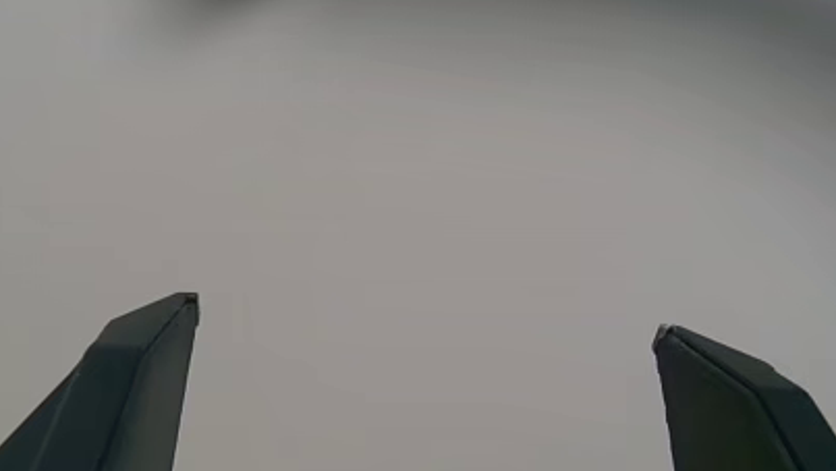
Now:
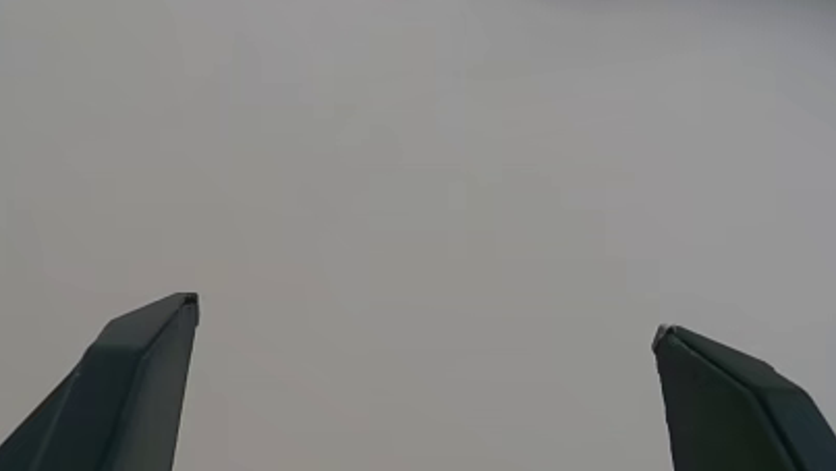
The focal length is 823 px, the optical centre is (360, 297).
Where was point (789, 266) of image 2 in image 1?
[558, 180]
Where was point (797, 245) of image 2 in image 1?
[564, 159]
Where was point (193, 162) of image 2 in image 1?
[0, 166]
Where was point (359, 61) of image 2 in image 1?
[150, 33]
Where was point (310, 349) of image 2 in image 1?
hidden
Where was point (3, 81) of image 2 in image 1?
out of view
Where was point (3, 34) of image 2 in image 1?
out of view
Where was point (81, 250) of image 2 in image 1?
out of view
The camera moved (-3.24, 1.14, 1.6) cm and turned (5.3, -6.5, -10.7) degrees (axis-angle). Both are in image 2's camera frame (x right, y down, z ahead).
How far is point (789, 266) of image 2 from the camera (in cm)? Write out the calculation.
Same point in image 1: (558, 180)
Lens distortion: small
With the camera's turn undone = (558, 180) rotated by (-5.3, 6.5, 10.7) degrees = (670, 302)
Parallax in x = 670 − 789 = -119 px
Pixels from centre = 670 − 360 = 310 px
Depth = (focal length × move right − pixels from centre × move ahead) ÷ parallax = (823 × (-3.24) − 310 × 1.6) ÷ (-119) = (-2666.52 − 496) ÷ (-119) = -3162.52 ÷ (-119) = 26.6 cm
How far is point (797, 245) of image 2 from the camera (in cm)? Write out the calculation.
Same point in image 1: (564, 159)
Lens distortion: small
With the camera's turn undone = (564, 159) rotated by (-5.3, 6.5, 10.7) degrees = (679, 282)
Parallax in x = 679 − 797 = -118 px
Pixels from centre = 679 − 360 = 319 px
Depth = (focal length × move right − pixels from centre × move ahead) ÷ parallax = (823 × (-3.24) − 319 × 1.6) ÷ (-118) = (-2666.52 − 510.4) ÷ (-118) = -3176.92 ÷ (-118) = 26.9 cm
